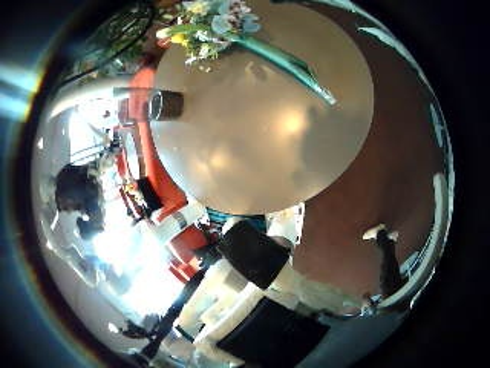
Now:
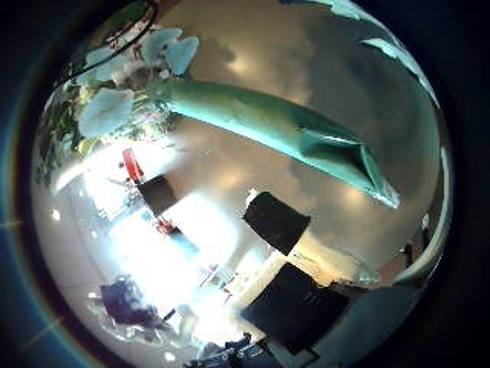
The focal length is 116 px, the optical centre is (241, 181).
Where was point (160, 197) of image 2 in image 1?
[172, 102]
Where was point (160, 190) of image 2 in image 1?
[174, 98]
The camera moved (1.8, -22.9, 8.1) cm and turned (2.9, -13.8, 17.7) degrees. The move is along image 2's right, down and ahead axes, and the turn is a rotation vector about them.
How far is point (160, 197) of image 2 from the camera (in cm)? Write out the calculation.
Same point in image 1: (172, 102)
Lens distortion: too large to triangulate
Depth ≈ 29.7 cm
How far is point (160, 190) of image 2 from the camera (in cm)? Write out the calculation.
Same point in image 1: (174, 98)
Lens distortion: too large to triangulate
Depth ≈ 30.1 cm
